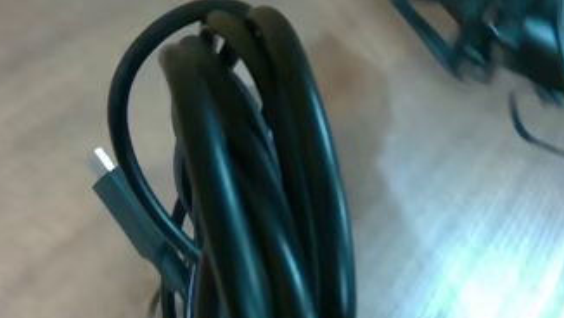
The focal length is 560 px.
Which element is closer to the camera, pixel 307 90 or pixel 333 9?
pixel 307 90

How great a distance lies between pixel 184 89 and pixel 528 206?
0.481 metres

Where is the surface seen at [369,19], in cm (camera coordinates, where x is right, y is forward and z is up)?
(7.6, 47.9, 12.2)

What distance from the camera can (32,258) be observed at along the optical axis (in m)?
0.308

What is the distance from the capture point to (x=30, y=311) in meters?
0.300

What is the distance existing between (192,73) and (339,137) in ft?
1.146

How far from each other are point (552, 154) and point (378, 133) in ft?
0.686

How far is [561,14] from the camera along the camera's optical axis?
0.304 m

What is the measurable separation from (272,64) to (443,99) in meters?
0.434

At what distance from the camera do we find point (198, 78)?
8.0 cm

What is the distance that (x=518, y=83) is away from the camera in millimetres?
546

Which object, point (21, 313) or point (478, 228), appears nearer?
point (21, 313)

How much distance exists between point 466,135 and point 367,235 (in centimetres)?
15.0

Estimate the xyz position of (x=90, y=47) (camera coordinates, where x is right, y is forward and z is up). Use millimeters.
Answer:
(-121, 358, 71)

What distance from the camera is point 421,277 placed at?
0.418 m

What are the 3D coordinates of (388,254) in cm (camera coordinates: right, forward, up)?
(7.8, 41.2, -6.9)

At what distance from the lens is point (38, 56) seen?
342 millimetres

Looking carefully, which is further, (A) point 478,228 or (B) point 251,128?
(A) point 478,228

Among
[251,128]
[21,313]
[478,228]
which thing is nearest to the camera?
[251,128]

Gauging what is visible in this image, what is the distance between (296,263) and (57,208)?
0.915ft

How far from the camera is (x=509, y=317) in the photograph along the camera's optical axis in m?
0.445

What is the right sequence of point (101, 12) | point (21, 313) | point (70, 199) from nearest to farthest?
1. point (21, 313)
2. point (70, 199)
3. point (101, 12)

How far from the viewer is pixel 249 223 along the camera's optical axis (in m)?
0.072
